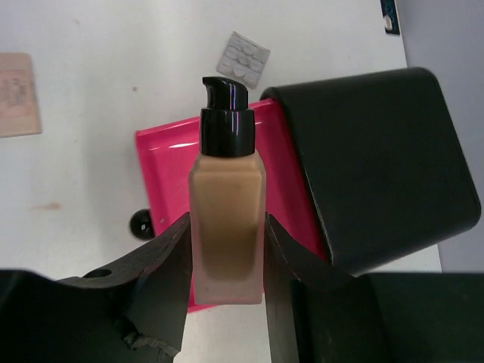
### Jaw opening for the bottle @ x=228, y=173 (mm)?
Somewhere near 31 mm.

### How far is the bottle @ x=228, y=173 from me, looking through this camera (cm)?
It's about 12.0 cm away.

